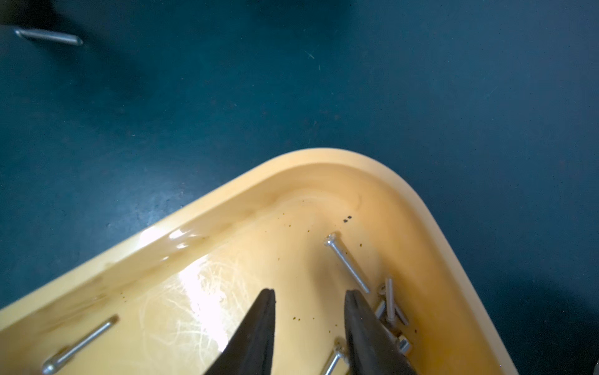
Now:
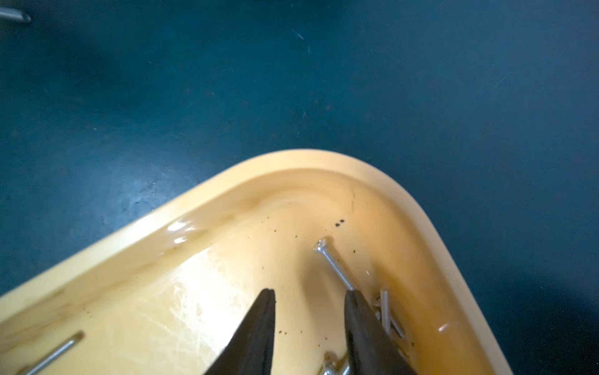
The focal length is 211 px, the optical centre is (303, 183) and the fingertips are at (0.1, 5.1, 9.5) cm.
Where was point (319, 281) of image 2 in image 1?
[328, 272]
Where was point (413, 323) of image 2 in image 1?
[415, 312]
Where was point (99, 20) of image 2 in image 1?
[140, 43]
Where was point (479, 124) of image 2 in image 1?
[472, 132]
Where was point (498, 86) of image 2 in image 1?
[488, 97]
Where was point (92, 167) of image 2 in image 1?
[129, 169]
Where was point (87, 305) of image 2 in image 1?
[123, 290]
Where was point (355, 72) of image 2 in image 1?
[360, 86]
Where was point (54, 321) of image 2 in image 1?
[93, 303]
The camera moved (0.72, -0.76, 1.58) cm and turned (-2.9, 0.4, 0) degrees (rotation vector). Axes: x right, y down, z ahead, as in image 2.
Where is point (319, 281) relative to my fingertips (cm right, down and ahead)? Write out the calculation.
In image 1: (328, 272)
Lens distortion: small
With the camera's turn undone = (328, 272) rotated by (2.9, -0.4, 0) degrees = (326, 260)
Shift in y = 260 − 281 = -21 px
Pixels from centre = 260 − 183 = 77 px
Depth = (focal length × move down − pixels from centre × move ahead) / shift = (211 × (-0.76) − 77 × 1.58) / (-21) = (-160.36 − 121.66) / (-21) = -282.02 / (-21) = 13.4 cm
Right of the camera ≈ 1.0 cm
Down from the camera ≈ 5.8 cm
From the fingertips = (right, down, depth) − fingertips = (1.0, 5.8, 13.4) − (0.1, 5.1, 9.5) = (0.9, 0.7, 3.9) cm
Between the fingers? no
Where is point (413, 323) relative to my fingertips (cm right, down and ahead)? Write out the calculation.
In image 1: (415, 312)
Lens distortion: small
With the camera's turn undone = (415, 312) rotated by (2.9, -0.4, 0) degrees = (410, 297)
Shift in y = 297 − 323 = -26 px
Pixels from centre = 297 − 183 = 114 px
Depth = (focal length × move down − pixels from centre × move ahead) / shift = (211 × (-0.76) − 114 × 1.58) / (-26) = (-160.36 − 180.12) / (-26) = -340.48 / (-26) = 13.1 cm
Right of the camera ≈ 6.8 cm
Down from the camera ≈ 8.1 cm
From the fingertips = (right, down, depth) − fingertips = (6.8, 8.1, 13.1) − (0.1, 5.1, 9.5) = (6.7, 3.0, 3.6) cm
Between the fingers? no
